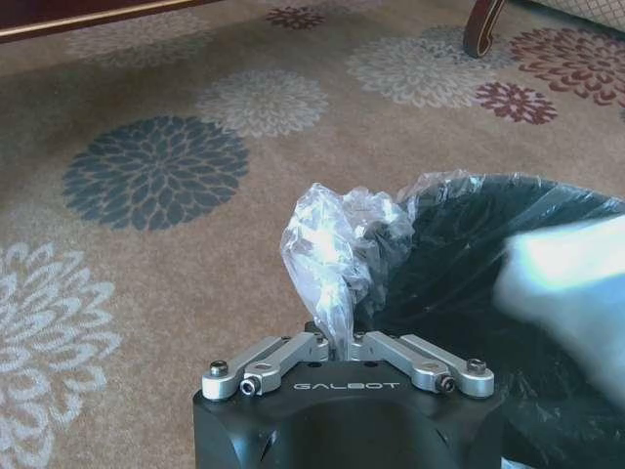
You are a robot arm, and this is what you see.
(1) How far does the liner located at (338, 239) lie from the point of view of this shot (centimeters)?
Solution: 18.8 centimeters.
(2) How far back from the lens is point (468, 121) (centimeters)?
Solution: 97.3 centimeters.
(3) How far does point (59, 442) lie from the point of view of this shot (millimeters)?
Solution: 467 millimeters.
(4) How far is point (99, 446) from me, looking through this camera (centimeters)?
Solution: 46.7 centimeters.
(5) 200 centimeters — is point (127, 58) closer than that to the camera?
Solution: Yep.
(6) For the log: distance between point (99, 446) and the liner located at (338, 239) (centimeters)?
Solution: 46.6 centimeters.
